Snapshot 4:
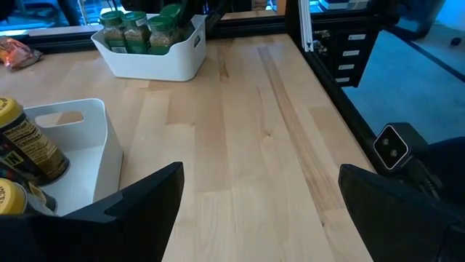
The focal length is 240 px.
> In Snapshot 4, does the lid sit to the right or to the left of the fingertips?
Left.
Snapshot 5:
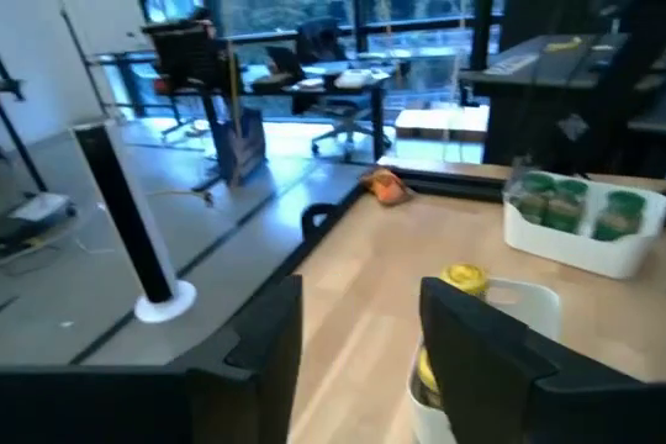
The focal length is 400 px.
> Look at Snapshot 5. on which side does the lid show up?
Right.
